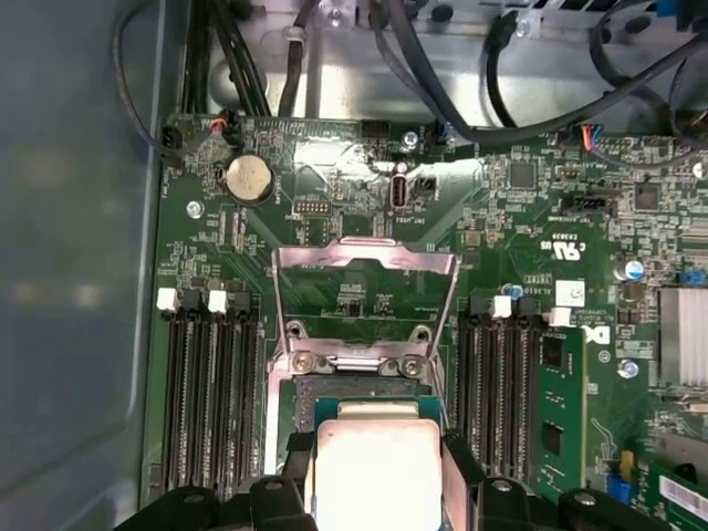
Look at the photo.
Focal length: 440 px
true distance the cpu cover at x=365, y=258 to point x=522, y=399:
0.090 meters
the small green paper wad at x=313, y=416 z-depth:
can't see any small green paper wad
